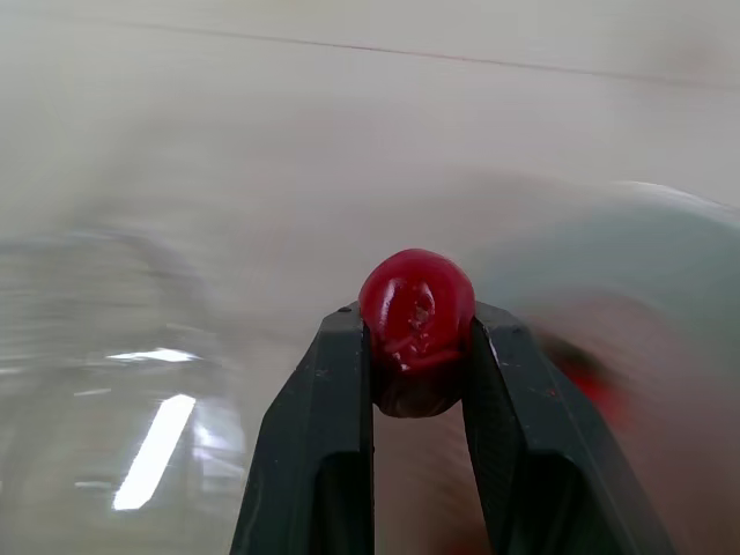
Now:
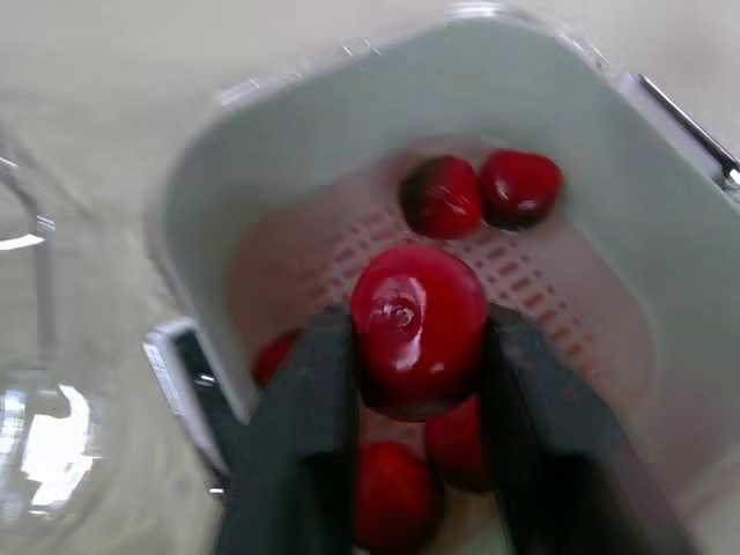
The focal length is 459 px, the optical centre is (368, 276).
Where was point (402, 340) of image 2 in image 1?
moved
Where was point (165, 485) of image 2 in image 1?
out of view
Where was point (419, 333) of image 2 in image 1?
moved
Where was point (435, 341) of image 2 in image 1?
moved
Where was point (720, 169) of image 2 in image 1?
out of view
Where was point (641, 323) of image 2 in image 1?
out of view
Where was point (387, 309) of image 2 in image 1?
moved
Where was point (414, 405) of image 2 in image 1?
on the gripper
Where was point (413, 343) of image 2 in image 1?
moved
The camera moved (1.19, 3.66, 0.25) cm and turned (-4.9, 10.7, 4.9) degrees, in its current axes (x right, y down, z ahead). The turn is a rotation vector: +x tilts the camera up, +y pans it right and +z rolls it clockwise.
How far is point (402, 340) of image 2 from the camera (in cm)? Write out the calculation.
In image 1: it moved, so can't triangulate
Estimated depth ≈ 8.0 cm
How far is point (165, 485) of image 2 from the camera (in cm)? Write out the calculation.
In image 1: out of view, so can't triangulate
Estimated depth ≈ 16.2 cm
